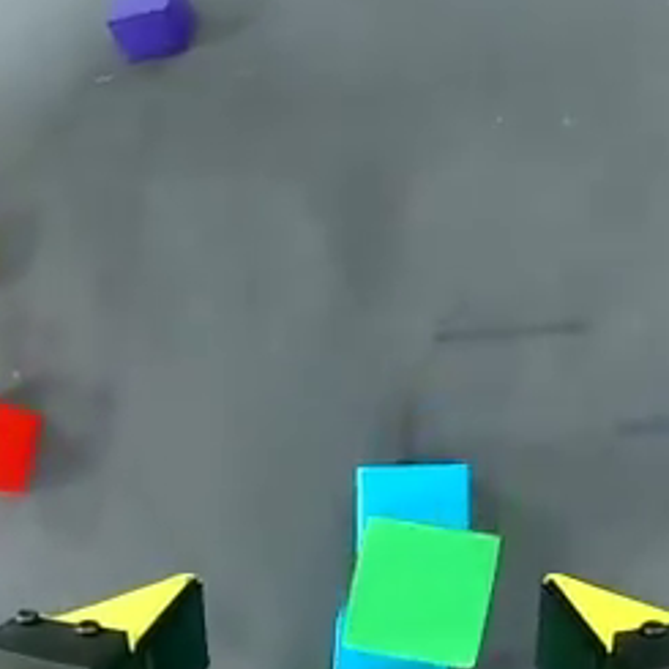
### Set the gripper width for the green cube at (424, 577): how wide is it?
2.9 centimeters

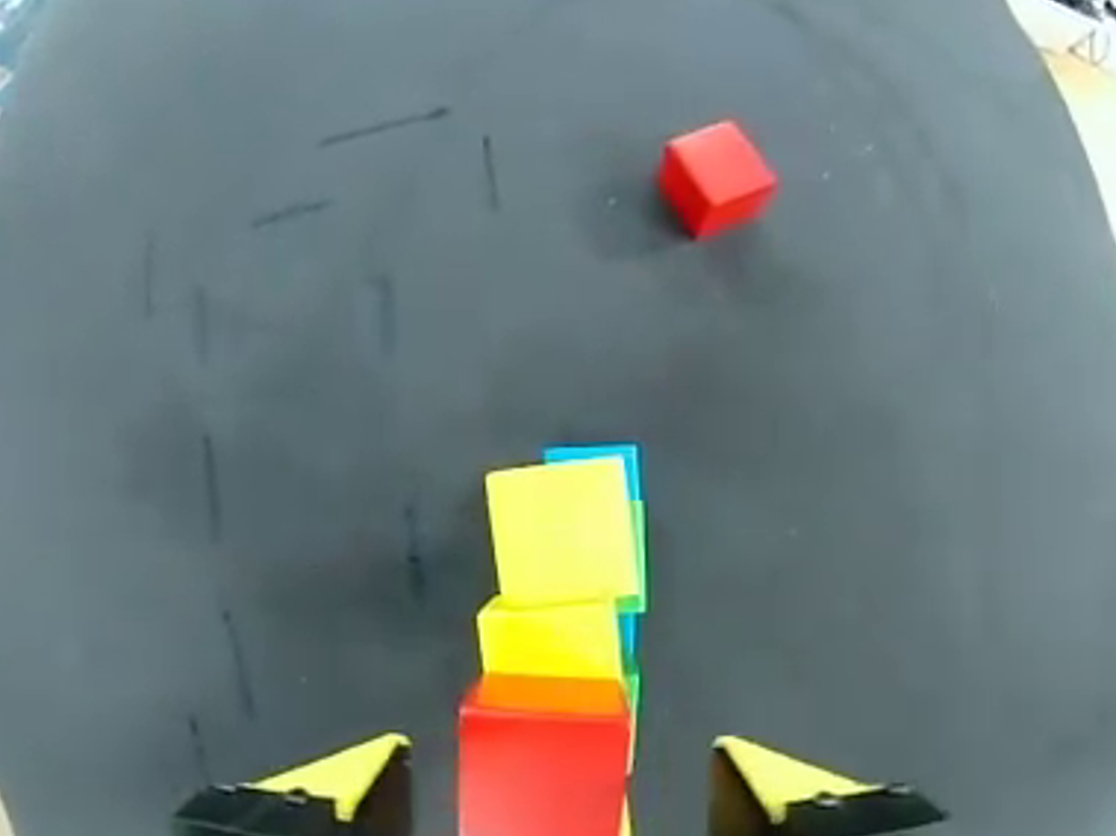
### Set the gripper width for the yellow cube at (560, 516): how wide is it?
2.9 centimeters

